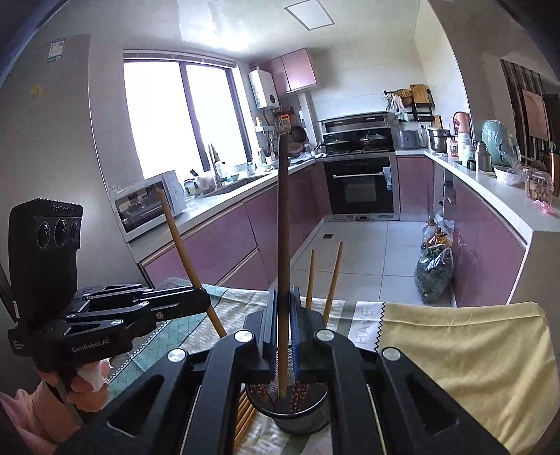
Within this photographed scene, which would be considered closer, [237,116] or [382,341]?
[382,341]

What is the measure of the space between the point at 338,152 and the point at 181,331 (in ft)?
7.826

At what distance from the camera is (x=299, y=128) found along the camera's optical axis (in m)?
2.634

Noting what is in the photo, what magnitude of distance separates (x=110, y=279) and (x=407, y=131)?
264.0cm

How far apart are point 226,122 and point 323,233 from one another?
1665 millimetres

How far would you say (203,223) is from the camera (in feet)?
3.300

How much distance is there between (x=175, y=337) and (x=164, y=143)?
5.222ft

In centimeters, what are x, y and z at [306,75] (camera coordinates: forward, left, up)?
(204.4, -31.0, 204.4)

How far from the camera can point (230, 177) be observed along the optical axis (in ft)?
6.018

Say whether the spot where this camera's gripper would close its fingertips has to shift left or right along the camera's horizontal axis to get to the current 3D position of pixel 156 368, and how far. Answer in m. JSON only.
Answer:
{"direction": "left", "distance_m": 0.044}

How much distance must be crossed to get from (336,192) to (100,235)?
2.296 meters

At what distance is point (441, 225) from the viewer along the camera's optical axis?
4.152 ft

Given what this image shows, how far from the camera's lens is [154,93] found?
1.217 m

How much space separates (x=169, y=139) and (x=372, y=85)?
2393 mm

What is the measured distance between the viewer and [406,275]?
4.560 feet

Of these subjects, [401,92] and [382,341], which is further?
[401,92]

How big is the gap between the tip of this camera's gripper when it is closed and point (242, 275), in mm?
1167

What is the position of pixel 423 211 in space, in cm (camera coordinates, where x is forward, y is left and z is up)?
(199.2, -157.5, 34.2)

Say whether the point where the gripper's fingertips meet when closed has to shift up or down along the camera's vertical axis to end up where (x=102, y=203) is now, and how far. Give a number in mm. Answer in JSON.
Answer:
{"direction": "up", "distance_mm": 162}

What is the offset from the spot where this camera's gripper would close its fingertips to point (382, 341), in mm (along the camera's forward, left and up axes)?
(148, -152, -115)

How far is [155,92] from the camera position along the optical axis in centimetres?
122.5

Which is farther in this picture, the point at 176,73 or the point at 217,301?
the point at 176,73

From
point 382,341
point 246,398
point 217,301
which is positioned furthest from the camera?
point 217,301

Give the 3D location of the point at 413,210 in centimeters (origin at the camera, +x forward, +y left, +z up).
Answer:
(203.8, -146.7, 35.7)

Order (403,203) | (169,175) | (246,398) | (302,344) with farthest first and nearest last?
1. (403,203)
2. (169,175)
3. (246,398)
4. (302,344)

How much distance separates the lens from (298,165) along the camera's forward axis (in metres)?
1.988

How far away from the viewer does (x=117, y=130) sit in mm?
956
